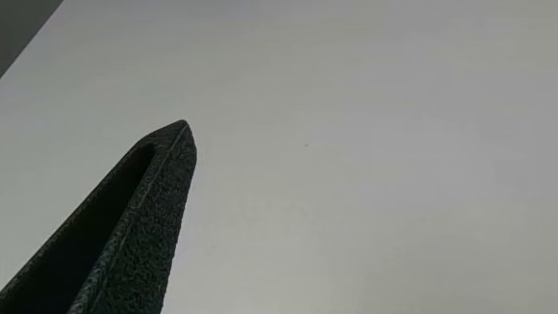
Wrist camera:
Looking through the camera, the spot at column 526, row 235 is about 25.0 cm away.
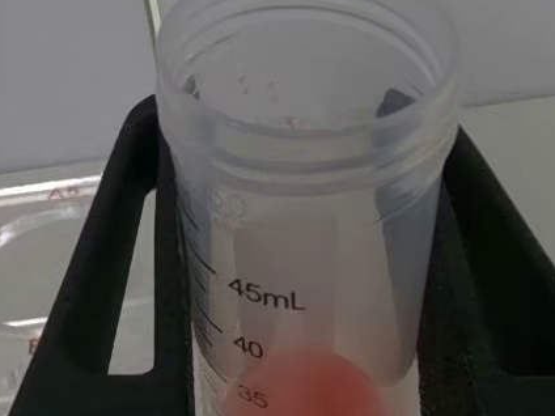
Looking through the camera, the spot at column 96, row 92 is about 26.7 cm away.
